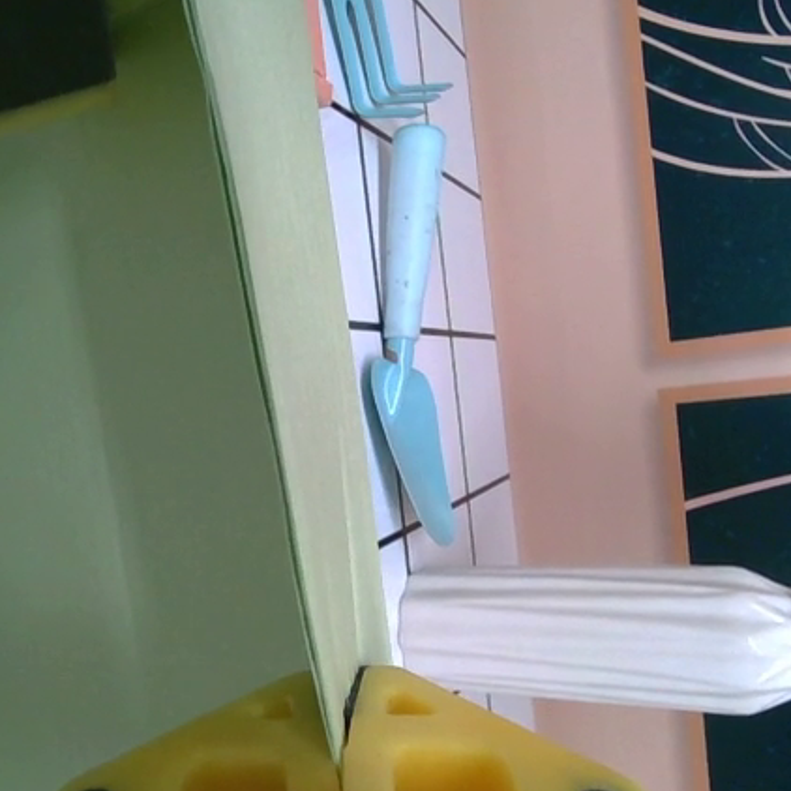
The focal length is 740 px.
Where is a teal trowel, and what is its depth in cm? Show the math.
Location: (403, 396)
Edge pixels: (404, 126), (413, 505)
Apparent span = sqrt((413 - 404)^2 + (505 - 126)^2) = 379 px
Actual span ≈ 17.7 cm
Depth = focal length * actual span / apparent span = 740 * 17.7 / 379 = 34.6 cm
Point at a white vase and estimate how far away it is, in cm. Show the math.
Location: (715, 640)
Edge pixels: (634, 705), (637, 570)
Apparent span = sqrt((637 - 634)^2 + (705 - 570)^2) = 135 px
Actual span ≈ 5.5 cm
Depth = focal length * actual span / apparent span = 740 * 5.5 / 135 = 30.1 cm
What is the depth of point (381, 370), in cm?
33.6
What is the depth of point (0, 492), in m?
0.136
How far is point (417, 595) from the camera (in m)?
0.349
